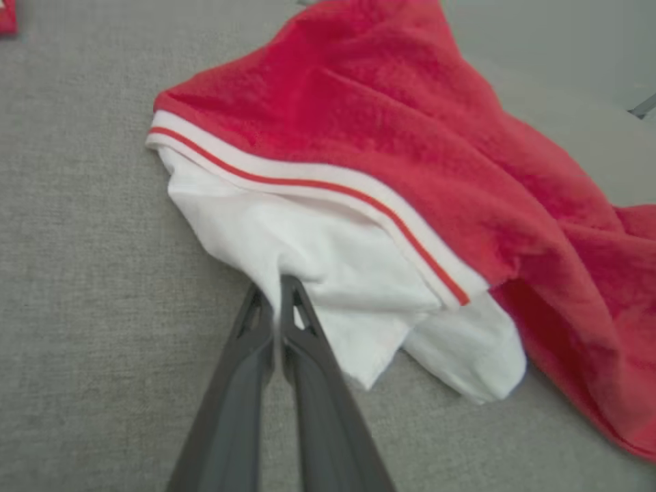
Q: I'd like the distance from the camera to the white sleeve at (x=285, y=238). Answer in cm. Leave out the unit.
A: 11.1
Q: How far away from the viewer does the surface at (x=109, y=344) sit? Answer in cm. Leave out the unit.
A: 10.2
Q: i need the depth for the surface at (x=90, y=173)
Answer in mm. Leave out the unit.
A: 127
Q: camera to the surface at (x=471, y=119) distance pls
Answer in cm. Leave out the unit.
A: 14.5
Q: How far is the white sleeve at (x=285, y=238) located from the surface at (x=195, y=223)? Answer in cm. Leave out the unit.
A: 3.8
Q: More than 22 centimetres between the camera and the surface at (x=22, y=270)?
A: nope
